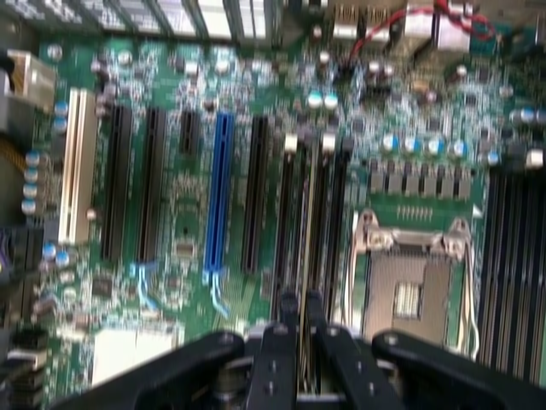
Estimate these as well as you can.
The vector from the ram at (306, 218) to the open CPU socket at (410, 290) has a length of 7.6 cm.
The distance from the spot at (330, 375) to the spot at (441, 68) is 18.3 cm.
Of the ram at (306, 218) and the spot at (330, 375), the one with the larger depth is the ram at (306, 218).
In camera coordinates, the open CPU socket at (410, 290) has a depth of 19.8 cm.
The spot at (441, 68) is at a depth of 19.4 cm.
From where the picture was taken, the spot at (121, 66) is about 19.8 cm away.
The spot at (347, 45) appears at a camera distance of 19.4 cm.
